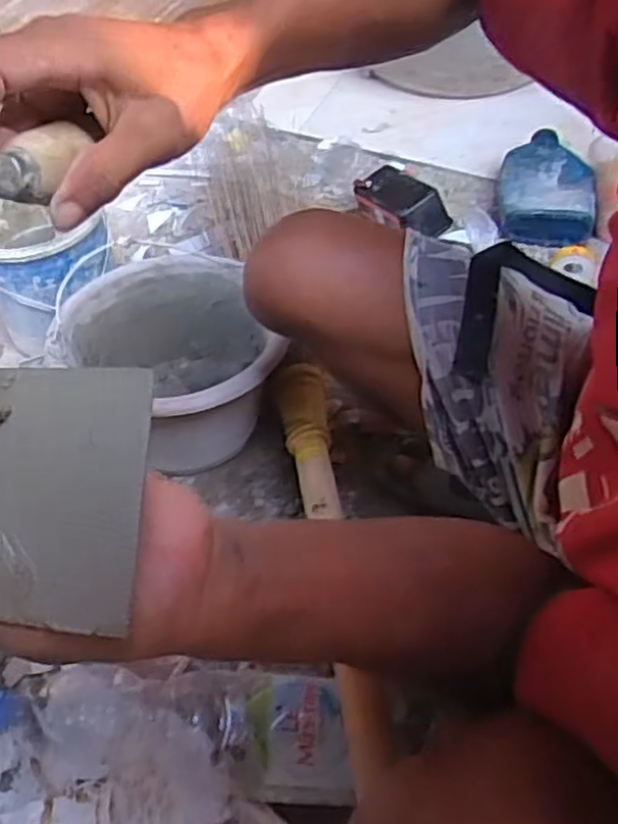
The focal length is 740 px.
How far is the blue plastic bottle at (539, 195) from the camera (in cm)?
109.4
